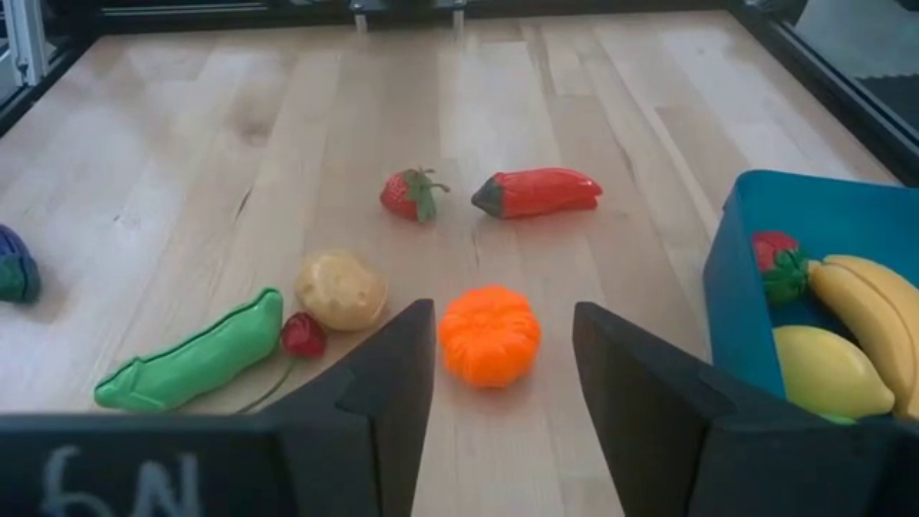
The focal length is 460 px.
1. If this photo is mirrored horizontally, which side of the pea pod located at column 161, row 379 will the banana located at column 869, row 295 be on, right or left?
Left
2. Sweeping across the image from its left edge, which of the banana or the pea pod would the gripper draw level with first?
The pea pod
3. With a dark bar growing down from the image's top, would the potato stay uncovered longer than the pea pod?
No
